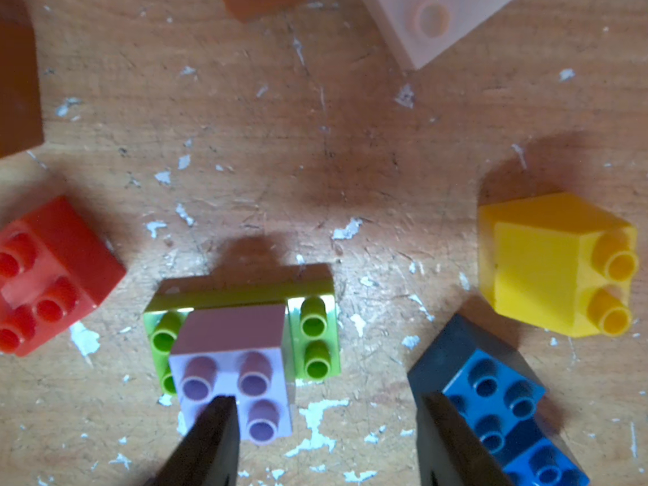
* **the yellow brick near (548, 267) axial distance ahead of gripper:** 3.0 cm
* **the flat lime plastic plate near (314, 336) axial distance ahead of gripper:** 3.1 cm
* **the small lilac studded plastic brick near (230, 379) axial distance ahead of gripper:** 1.2 cm
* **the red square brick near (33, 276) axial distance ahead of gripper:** 2.5 cm
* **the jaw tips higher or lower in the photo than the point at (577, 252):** lower
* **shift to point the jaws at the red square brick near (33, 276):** left: 8.5 cm; up: 2.0 cm
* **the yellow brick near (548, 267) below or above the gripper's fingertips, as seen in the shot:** above
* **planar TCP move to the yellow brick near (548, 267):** right: 6.4 cm; up: 2.1 cm
